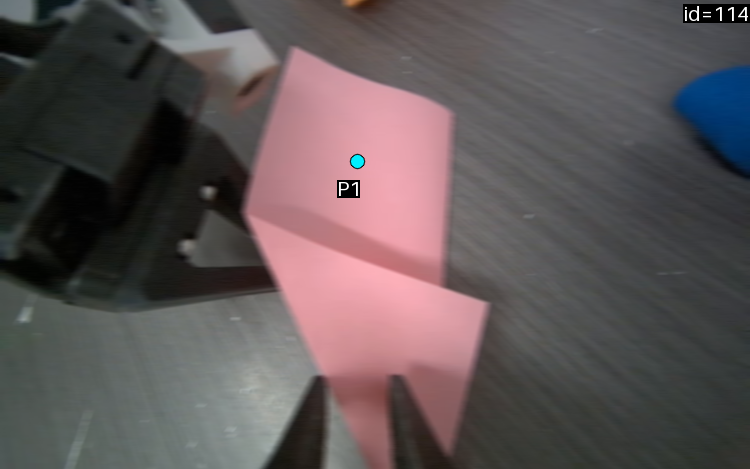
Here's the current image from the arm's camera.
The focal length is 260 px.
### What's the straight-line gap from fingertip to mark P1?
I'd put it at 11.1 centimeters.

